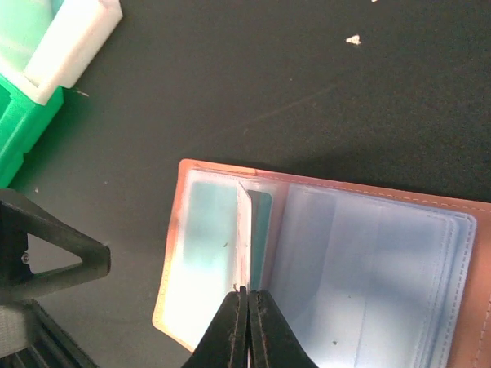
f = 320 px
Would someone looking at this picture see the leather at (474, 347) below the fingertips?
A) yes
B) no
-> A
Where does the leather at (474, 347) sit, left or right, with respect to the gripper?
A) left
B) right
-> B
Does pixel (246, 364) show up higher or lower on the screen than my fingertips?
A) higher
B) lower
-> B
